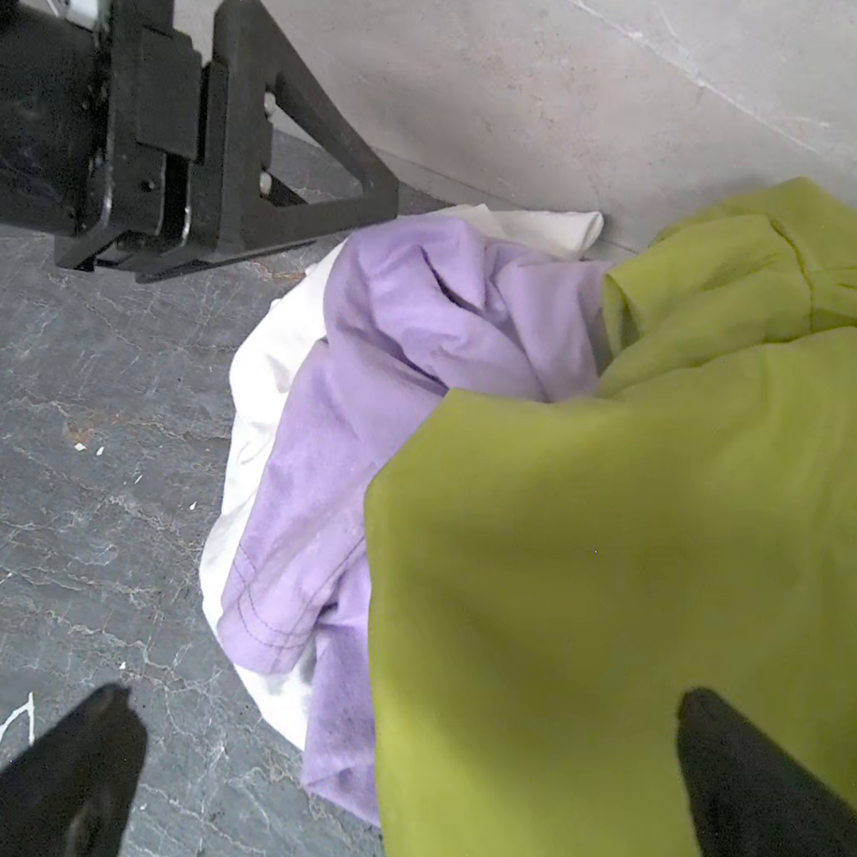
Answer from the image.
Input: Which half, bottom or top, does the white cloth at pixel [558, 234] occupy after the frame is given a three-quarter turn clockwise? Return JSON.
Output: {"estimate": "top"}
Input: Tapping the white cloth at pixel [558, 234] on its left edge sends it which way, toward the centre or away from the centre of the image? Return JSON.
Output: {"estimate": "away from the centre"}
